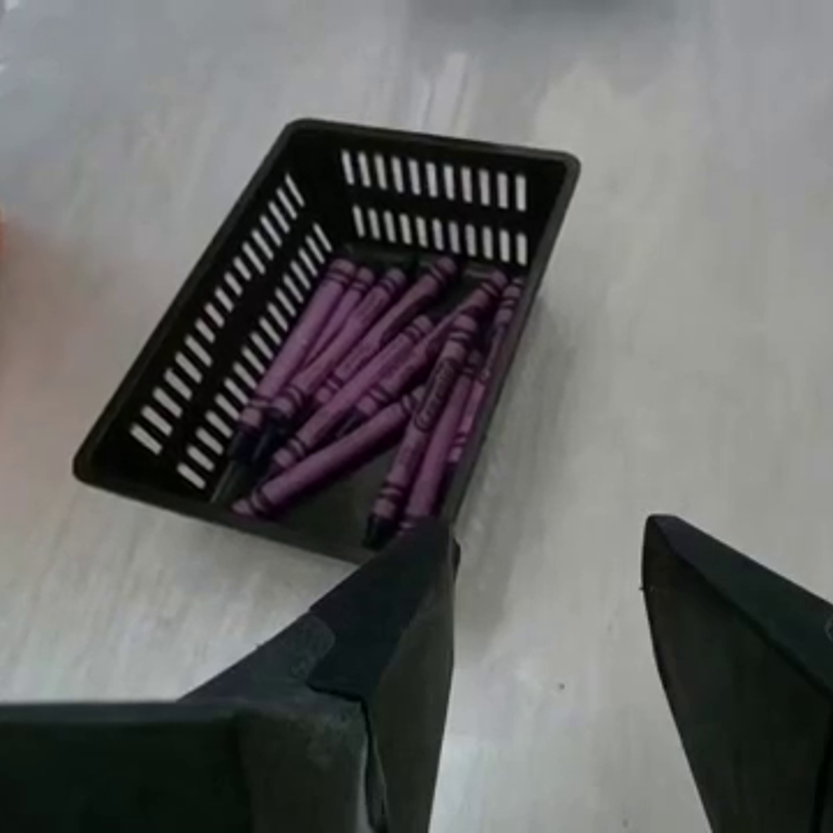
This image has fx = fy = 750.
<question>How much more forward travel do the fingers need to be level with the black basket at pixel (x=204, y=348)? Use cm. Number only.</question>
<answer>15.1</answer>
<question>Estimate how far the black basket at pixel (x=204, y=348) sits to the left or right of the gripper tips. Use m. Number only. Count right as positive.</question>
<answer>-0.104</answer>
